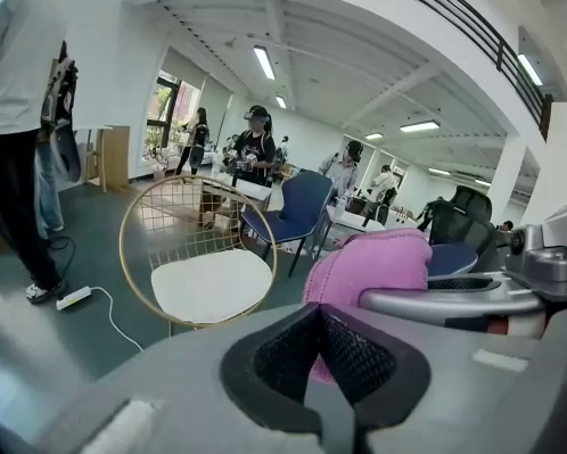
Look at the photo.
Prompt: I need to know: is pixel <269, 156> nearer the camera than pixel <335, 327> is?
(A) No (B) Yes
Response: (A) No

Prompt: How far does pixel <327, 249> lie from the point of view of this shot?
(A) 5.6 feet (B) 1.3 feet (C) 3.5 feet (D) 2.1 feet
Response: (A) 5.6 feet

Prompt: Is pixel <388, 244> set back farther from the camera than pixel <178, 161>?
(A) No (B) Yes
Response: (A) No

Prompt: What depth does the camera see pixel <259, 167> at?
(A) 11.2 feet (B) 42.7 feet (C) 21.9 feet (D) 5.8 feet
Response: (D) 5.8 feet

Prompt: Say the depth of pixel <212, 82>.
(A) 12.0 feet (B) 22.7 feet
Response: (A) 12.0 feet

